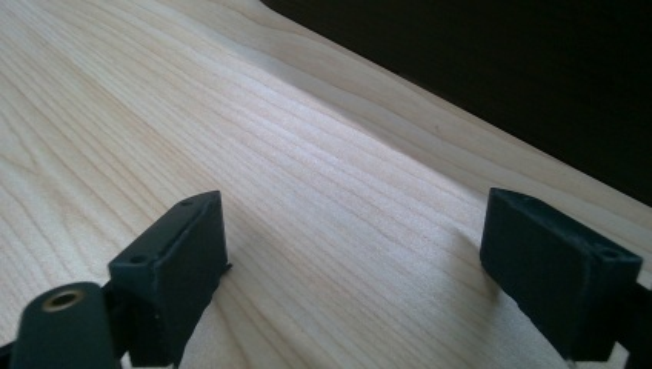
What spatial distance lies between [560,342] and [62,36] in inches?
8.39

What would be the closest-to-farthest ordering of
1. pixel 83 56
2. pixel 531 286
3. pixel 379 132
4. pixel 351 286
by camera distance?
pixel 531 286 → pixel 351 286 → pixel 379 132 → pixel 83 56

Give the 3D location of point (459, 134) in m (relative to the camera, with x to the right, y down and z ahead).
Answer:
(0.050, -0.019, 0.124)

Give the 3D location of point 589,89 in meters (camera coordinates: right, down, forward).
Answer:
(0.076, -0.027, 0.096)

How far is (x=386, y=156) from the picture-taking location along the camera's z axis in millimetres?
120

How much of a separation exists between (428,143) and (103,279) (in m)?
0.115

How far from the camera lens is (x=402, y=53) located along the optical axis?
0.423ft

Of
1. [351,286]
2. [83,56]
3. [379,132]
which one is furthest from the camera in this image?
[83,56]

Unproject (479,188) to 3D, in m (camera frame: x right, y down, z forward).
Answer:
(0.052, 0.001, 0.114)

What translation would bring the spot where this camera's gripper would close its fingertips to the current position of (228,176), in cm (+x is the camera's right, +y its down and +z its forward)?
(-4.3, -0.9, 0.4)

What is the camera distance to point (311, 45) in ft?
0.488

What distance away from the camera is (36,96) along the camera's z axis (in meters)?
0.134

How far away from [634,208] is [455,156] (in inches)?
2.33

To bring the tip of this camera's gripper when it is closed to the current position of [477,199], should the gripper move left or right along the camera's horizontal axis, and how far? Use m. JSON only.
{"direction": "right", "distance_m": 0.042}

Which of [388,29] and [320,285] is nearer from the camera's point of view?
[320,285]

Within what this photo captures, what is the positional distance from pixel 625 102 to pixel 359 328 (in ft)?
0.319

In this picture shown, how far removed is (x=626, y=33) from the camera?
0.082m

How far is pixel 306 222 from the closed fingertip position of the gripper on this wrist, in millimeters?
17

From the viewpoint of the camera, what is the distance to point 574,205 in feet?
0.363

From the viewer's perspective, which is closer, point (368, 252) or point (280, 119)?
point (368, 252)

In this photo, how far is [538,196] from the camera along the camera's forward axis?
0.112m

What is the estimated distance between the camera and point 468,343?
0.298 feet

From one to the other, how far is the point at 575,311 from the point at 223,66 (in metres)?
0.141

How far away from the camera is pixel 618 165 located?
10.6 cm

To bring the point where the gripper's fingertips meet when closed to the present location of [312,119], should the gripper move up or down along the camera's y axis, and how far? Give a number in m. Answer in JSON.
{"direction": "up", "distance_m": 0.031}

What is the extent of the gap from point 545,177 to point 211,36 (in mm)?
149
